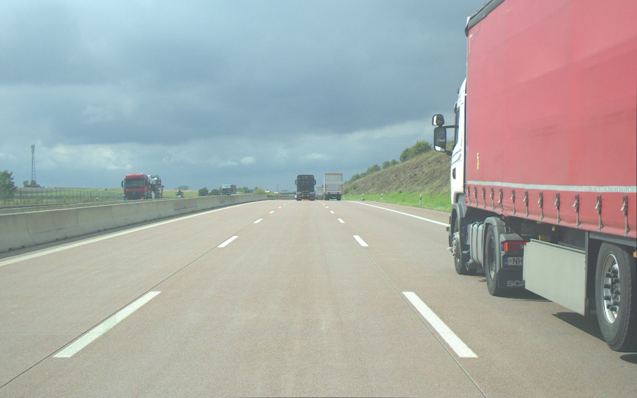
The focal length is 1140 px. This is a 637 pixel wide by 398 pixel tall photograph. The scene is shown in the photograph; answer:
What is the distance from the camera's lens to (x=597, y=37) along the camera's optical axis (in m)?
10.4

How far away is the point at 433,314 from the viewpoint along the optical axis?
13.2 m

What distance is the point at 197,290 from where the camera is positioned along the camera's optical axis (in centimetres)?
1608

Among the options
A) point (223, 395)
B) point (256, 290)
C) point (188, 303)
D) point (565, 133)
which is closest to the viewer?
point (223, 395)

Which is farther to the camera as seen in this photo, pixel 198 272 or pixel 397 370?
pixel 198 272

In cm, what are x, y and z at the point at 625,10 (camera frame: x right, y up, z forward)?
(256, 152, 940)

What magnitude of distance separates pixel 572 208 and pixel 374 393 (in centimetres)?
361

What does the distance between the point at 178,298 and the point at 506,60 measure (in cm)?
531

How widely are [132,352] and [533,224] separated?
5.91m

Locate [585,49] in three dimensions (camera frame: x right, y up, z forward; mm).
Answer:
(2573, 1383, 10864)

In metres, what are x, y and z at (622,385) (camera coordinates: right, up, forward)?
(2.33, -1.44, 8.65)

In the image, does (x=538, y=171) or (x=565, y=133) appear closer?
(x=565, y=133)

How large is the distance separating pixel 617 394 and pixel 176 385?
328cm

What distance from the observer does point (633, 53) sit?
909 cm

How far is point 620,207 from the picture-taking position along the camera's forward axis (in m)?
9.24

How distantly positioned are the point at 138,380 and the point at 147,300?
5.91m

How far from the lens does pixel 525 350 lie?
10513 mm

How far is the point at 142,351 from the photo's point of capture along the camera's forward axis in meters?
10.2

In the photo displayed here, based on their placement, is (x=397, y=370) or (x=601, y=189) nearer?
(x=397, y=370)

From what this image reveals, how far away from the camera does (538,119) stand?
12837 mm

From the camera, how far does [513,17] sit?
14.7m

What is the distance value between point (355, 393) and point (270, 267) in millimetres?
12027

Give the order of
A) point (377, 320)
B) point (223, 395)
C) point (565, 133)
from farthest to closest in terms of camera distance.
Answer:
1. point (377, 320)
2. point (565, 133)
3. point (223, 395)
